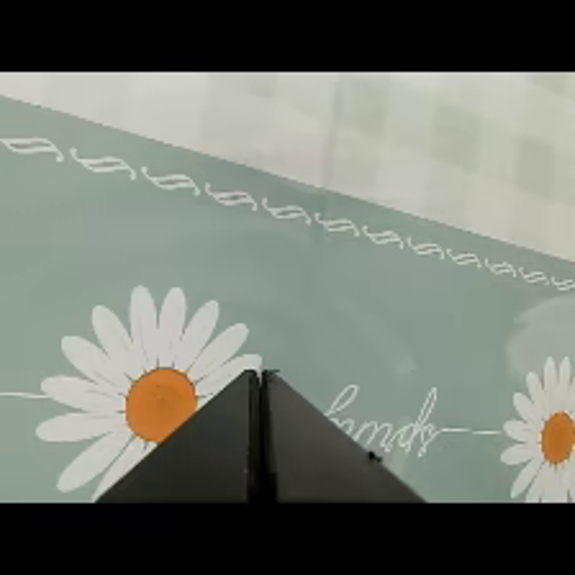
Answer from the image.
the surface at column 70, row 155 distance from viewpoint ... 291 mm.
the surface at column 24, row 352 distance from viewpoint ... 283 mm.
the surface at column 68, row 198 distance from viewpoint ... 291 mm.
the surface at column 75, row 435 distance from viewpoint ... 295 mm.
the surface at column 147, row 170 distance from viewpoint ... 309 mm.
the surface at column 111, row 458 distance from viewpoint ... 303 mm.
true distance the surface at column 75, row 435 to the surface at column 68, row 198 ... 113 mm.
